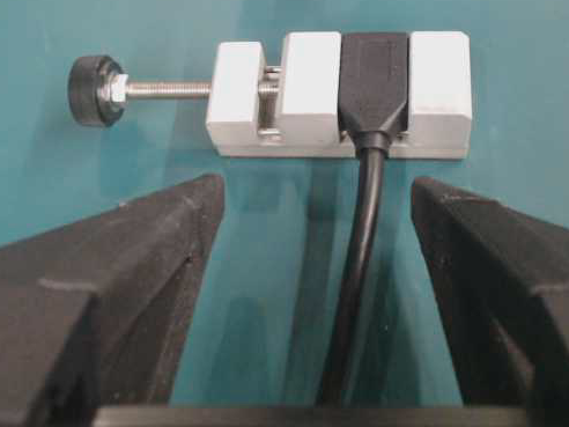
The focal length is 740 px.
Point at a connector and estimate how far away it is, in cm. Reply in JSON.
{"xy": [375, 59], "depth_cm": 16.9}
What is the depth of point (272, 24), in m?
0.211
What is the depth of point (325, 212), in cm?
17.9
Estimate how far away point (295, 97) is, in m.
0.167
